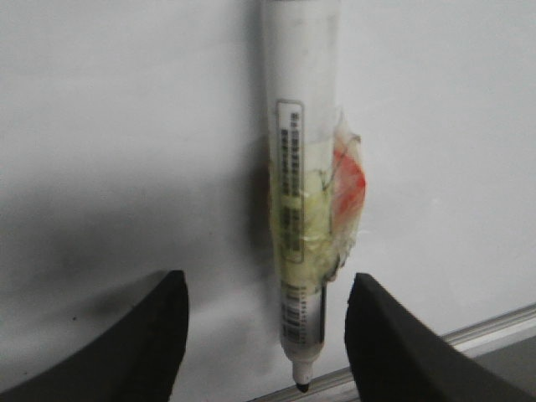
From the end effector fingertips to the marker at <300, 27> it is 7 cm.
